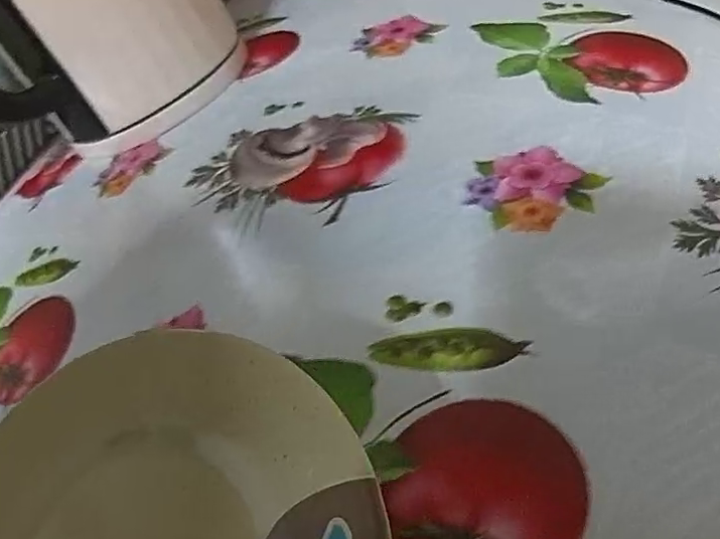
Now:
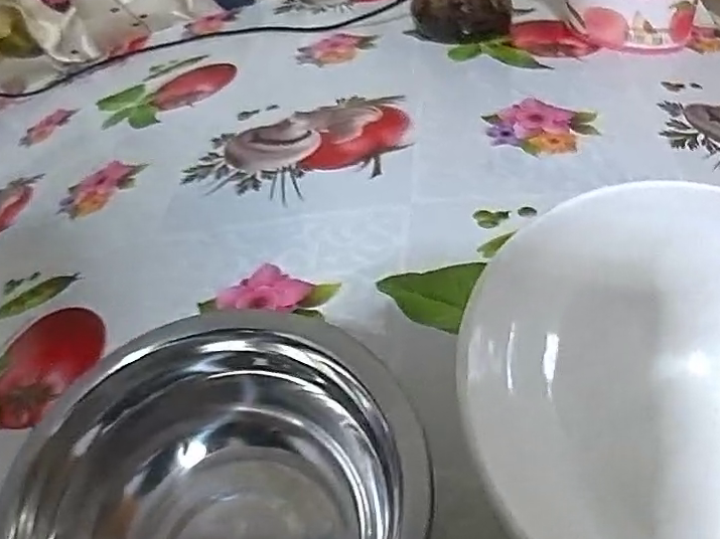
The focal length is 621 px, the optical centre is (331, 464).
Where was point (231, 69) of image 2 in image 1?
[677, 57]
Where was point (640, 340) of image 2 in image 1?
out of view
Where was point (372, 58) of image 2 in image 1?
out of view
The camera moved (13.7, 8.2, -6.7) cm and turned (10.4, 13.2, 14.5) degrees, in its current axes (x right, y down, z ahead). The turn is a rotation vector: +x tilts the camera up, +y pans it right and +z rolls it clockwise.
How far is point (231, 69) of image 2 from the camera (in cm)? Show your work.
Same point in image 1: (677, 57)
Lens distortion: too large to triangulate
Depth ≈ 37.0 cm
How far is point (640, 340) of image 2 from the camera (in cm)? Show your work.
Same point in image 1: out of view, so can't triangulate
Depth ≈ 13.1 cm
